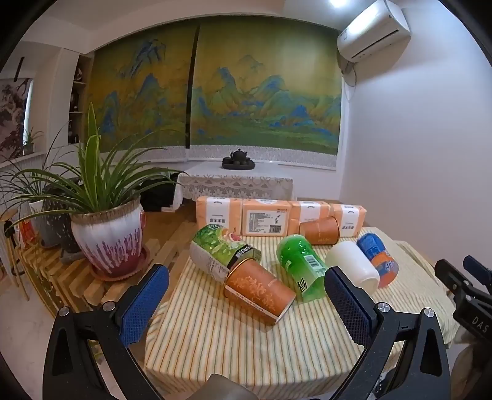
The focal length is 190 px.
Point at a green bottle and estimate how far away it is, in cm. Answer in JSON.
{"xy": [296, 254], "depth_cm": 30.1}
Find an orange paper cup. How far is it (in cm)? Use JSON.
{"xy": [251, 286], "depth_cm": 22.7}
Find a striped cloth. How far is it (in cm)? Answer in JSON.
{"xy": [199, 335], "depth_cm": 20.2}
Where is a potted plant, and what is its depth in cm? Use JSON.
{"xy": [96, 196], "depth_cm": 23.7}
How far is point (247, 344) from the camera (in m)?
0.195
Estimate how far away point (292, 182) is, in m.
1.096
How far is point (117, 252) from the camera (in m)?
0.265
